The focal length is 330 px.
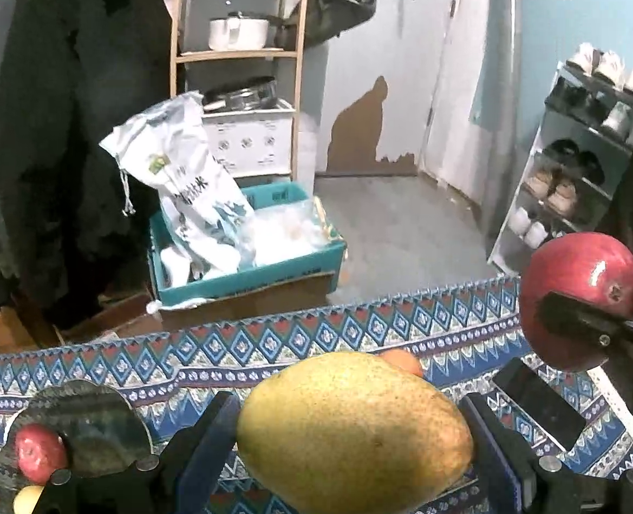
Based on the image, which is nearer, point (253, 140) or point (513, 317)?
point (513, 317)

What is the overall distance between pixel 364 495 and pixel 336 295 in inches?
38.54

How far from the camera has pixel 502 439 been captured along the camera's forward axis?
7.0 cm

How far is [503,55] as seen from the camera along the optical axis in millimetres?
1153

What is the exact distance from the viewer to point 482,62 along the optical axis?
1.36 metres

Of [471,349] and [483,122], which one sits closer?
[471,349]

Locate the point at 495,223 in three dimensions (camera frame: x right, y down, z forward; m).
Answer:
(0.843, -0.183, 1.418)

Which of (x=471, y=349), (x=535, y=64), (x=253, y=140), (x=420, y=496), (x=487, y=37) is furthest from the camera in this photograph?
(x=487, y=37)

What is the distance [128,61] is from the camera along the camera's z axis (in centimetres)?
51.9

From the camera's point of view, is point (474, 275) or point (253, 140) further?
point (474, 275)

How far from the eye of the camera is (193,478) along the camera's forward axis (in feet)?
0.23

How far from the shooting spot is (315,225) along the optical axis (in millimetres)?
599

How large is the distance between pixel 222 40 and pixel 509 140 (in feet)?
4.09

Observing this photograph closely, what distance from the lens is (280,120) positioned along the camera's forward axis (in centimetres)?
73.7

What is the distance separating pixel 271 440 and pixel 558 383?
0.49 meters

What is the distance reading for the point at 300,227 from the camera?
0.63 m

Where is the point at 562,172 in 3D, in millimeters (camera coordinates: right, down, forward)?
(826, -329, 891)

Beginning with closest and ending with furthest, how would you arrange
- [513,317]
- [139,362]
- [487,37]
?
[139,362] → [513,317] → [487,37]

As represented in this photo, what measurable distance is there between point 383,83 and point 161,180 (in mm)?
1443

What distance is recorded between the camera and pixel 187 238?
0.58m

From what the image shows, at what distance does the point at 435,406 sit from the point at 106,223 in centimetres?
67.8

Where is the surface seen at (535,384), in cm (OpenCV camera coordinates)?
(31.1, 17.4, 37.3)

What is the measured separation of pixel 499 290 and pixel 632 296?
1.455 feet
